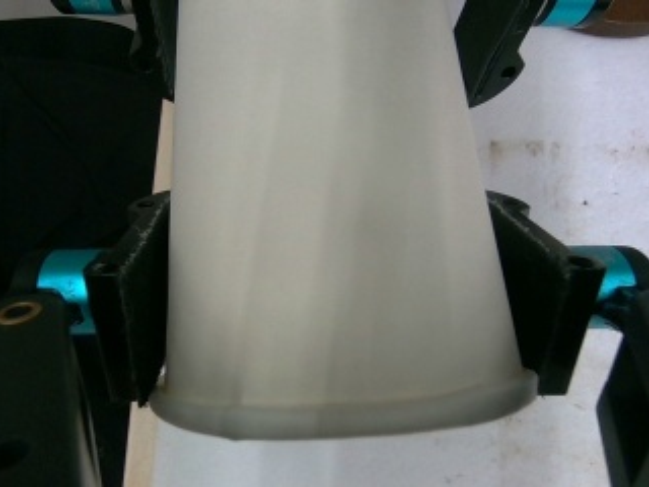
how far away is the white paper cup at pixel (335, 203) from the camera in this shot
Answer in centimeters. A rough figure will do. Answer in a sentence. The distance between the lens and the white paper cup at pixel (335, 203) is 7cm.
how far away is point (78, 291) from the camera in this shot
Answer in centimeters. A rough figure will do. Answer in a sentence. The distance between the lens and point (78, 291) is 8cm.
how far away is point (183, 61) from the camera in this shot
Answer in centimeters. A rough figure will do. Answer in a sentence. The distance between the lens and point (183, 61) is 9cm.
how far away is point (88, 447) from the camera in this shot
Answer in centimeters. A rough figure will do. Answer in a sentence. The distance between the lens and point (88, 447) is 5cm.
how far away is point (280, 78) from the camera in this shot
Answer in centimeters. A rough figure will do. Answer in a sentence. The distance between the lens and point (280, 78) is 8cm.
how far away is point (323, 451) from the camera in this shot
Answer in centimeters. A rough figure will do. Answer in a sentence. The distance between the lens and point (323, 451) is 18cm.
